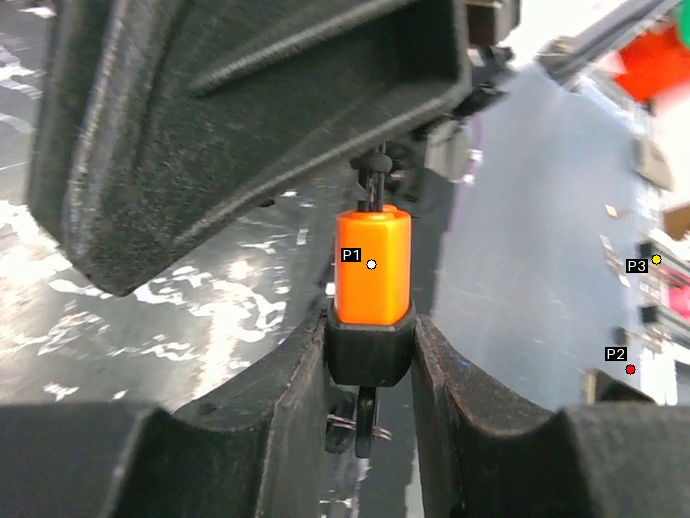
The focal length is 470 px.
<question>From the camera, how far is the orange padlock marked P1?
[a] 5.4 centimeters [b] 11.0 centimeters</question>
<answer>b</answer>
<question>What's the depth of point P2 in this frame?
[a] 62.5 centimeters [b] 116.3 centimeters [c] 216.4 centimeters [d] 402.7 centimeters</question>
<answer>a</answer>
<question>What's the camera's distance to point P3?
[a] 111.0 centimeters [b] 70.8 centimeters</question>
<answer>b</answer>
